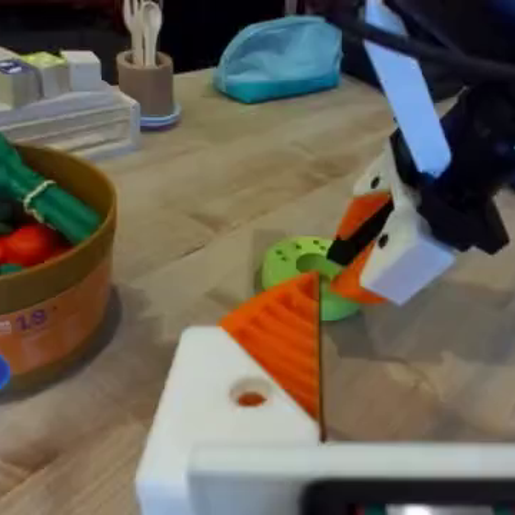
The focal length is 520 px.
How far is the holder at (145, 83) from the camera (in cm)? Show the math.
Physical span ≈ 5.5 cm
Edge pixels: (119, 82), (172, 82)
Apparent span = 172 - 119 = 53 px
Depth = focal length * physical span / apparent span = 520 * 5.5 / 53 = 54.0 cm
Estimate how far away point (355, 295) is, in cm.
34.9
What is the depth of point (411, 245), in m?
0.305
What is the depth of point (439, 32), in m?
0.249
